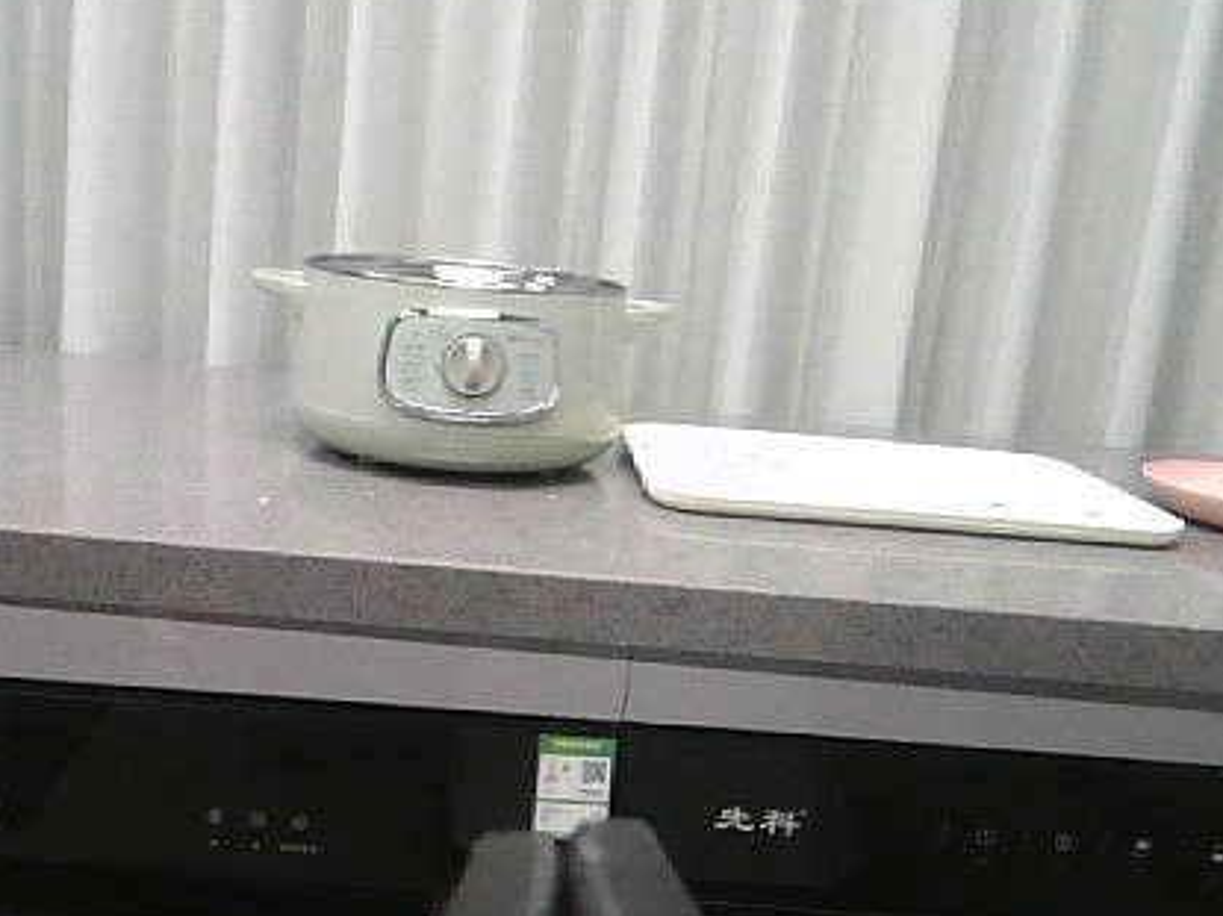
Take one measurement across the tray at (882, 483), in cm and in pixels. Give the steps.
Real size ≈ 39.0 cm
Edges: (632, 465), (1149, 504)
Size in pixels = √((1149 - 632)² + (504 - 465)²) = 518 px
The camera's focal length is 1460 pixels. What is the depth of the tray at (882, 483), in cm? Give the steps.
Distance = focal length · real size / size in pixels = 1460 · 39.0 / 518 = 109.9 cm
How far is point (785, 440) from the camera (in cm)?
124.4
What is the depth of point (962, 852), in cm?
87.4
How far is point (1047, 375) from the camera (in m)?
1.466
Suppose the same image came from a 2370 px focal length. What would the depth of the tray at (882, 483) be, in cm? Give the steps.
Distance = focal length · real size / size in pixels = 2370 · 39.0 / 518 = 178.4 cm
